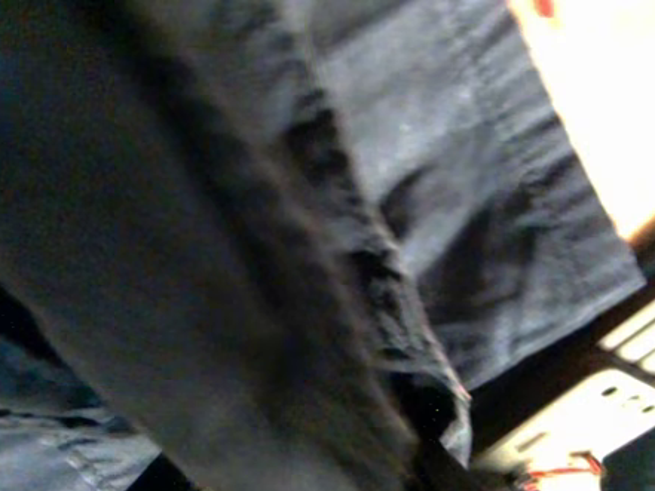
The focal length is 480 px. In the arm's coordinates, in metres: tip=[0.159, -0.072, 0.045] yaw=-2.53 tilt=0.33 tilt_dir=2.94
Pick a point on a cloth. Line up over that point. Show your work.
Cloth: pixel (450, 141)
Going straight down, the gripper lands at: (296, 431)
Offset right in the image ≈ 0.055 m
Offset up in the image ≈ 0.033 m
Image right, in the arm's axes = (cos(yaw), sin(yaw)) = (cos(-2.53), sin(-2.53)) = (-0.819, -0.574)
Image up, in the arm's axes = (-sin(yaw), cos(yaw)) = (0.574, -0.819)
Move = offset right * image right + offset up * image up = 0.055 * (-0.819, -0.574) + 0.033 * (0.574, -0.819) = (-0.026, -0.059) m
New position = tip + move = (0.159, -0.072) + (-0.026, -0.059) = (0.133, -0.131) m
Length of the move = sqrt((-0.026)^2 + (-0.059)^2) = 0.064 m
Already lined up (within 0.02 m)? 0.064 >= 0.02, so no
